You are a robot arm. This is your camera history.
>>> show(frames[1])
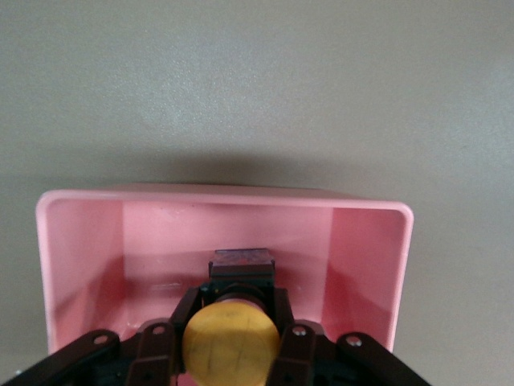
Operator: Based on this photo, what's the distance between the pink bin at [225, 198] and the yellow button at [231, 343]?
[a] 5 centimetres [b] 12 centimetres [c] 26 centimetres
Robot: a
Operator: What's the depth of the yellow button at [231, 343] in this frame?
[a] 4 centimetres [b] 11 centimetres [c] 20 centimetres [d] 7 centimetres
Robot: b
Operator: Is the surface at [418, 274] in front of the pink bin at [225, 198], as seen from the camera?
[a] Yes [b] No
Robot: b
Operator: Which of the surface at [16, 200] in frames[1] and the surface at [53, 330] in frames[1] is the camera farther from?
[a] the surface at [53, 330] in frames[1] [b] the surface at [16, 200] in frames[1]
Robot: b
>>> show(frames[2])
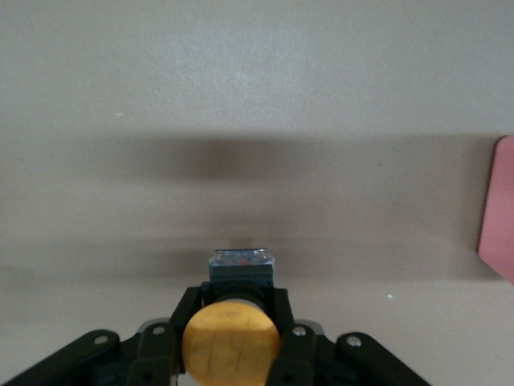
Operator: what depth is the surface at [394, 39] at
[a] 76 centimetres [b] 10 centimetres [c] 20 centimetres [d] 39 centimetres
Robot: c
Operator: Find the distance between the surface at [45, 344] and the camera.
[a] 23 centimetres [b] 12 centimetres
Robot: a
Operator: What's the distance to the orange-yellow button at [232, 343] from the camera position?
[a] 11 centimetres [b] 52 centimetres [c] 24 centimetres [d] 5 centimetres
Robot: a
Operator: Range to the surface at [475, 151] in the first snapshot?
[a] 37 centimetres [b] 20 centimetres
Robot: b
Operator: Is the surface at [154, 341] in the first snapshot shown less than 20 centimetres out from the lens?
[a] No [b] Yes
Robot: b
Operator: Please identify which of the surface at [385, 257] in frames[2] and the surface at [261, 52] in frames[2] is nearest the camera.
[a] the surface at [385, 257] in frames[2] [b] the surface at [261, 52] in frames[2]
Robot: b
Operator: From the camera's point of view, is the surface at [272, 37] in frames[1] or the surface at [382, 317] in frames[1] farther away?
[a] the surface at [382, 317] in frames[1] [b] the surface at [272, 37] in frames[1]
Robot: b
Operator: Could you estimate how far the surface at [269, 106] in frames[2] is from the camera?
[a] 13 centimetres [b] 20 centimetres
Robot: b
